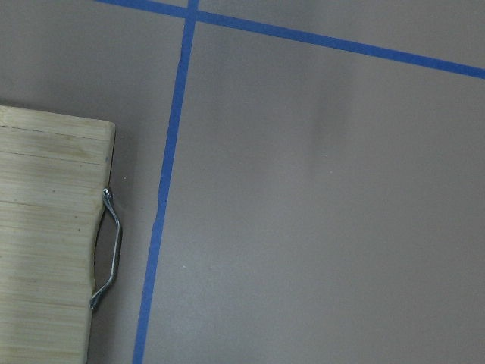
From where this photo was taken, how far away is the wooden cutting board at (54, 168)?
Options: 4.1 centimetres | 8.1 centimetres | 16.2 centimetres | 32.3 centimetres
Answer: 32.3 centimetres
